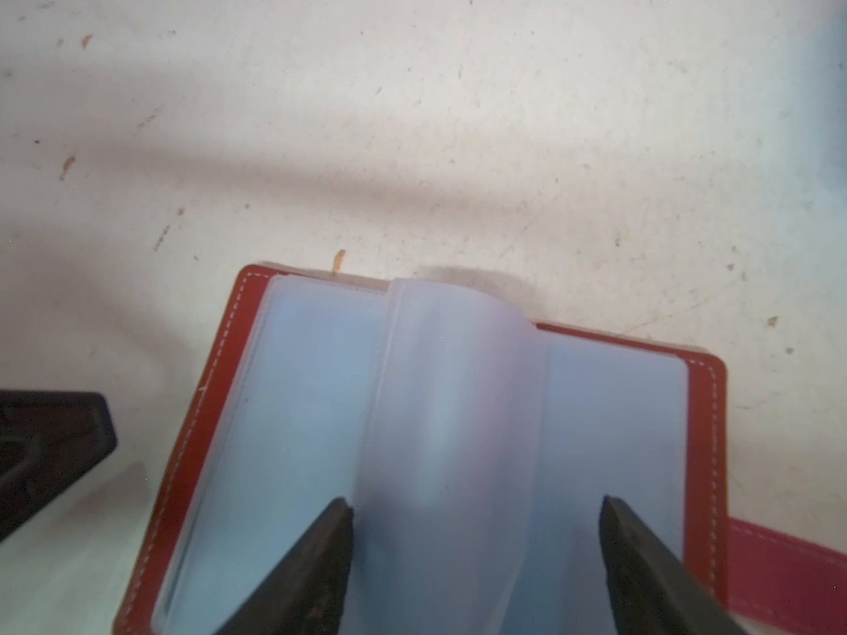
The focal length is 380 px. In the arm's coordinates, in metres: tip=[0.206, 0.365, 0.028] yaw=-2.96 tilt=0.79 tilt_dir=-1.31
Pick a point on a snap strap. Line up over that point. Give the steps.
Snap strap: at (835, 577)
Going straight down, the gripper lands at: (467, 519)
Offset right in the image ≈ 0.097 m
Offset up in the image ≈ -0.016 m
Image right, in the arm's axes = (cos(yaw), sin(yaw)) = (cos(-2.96), sin(-2.96)) = (-0.984, -0.181)
Image up, in the arm's axes = (-sin(yaw), cos(yaw)) = (0.181, -0.984)
Move = offset right * image right + offset up * image up = 0.097 * (-0.984, -0.181) + (-0.016) * (0.181, -0.984) = (-0.098, -0.002) m
New position = tip + move = (0.206, 0.365) + (-0.098, -0.002) = (0.108, 0.363) m
Distance to move = sqrt((-0.098)^2 + (-0.002)^2) = 0.098 m
Lined up already (within 0.02 m)? 0.098 >= 0.02, so no
